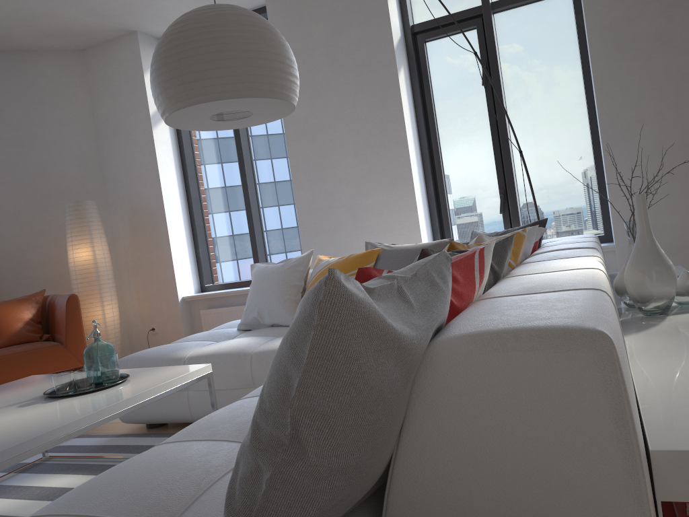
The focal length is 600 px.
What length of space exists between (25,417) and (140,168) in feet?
12.1

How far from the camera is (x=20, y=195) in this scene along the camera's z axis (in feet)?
17.4

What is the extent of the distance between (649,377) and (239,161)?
15.0 feet

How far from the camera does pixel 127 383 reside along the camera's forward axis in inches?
94.6

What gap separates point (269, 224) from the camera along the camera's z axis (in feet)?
17.9

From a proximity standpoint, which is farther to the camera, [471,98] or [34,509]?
[471,98]

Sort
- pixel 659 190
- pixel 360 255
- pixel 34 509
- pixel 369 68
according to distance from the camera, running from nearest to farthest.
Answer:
pixel 34 509, pixel 360 255, pixel 659 190, pixel 369 68

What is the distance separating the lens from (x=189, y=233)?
5.62 meters

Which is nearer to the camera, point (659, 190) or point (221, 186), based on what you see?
point (659, 190)

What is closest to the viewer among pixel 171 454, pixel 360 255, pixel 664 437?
pixel 664 437

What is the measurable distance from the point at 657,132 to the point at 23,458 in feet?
12.6

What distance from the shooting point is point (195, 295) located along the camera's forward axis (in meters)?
5.36

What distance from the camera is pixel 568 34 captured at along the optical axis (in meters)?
4.38

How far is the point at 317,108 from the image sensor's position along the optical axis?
185 inches

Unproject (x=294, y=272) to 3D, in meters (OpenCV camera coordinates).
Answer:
(-0.31, 0.09, 3.64)

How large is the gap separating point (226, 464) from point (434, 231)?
3.61 m

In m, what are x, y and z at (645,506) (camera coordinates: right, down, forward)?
(0.40, 0.33, 0.80)

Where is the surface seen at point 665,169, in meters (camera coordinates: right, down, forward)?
(2.05, -0.56, 3.81)

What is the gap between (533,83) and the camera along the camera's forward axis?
4504mm

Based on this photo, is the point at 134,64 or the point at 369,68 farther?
the point at 134,64

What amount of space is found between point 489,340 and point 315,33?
424 cm

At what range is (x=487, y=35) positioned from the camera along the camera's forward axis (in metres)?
4.48

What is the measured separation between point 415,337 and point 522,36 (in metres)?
4.26
